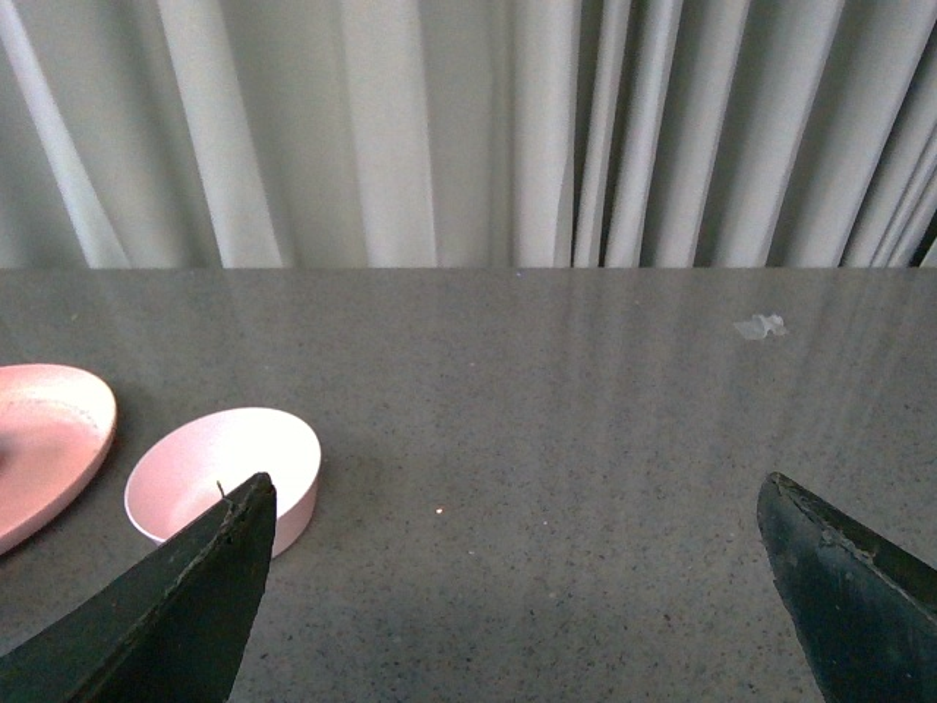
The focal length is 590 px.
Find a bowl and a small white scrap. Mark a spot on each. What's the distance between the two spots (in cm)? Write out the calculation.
Bowl: at (202, 460), depth ≈ 41.5 cm
Small white scrap: at (756, 328), depth ≈ 60.8 cm
Gap in the image plane ≈ 50.2 cm
Depth gap = 60.8 − 41.5 = 19.3 cm
Distance = √(gap in the image plane² + depth gap²) = √(50.2² + 19.3²) = 53.8 cm
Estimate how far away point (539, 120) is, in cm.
63.3
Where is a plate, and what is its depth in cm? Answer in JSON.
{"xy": [56, 409], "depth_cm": 48.8}
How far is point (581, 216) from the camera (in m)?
0.697
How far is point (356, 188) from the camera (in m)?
0.698
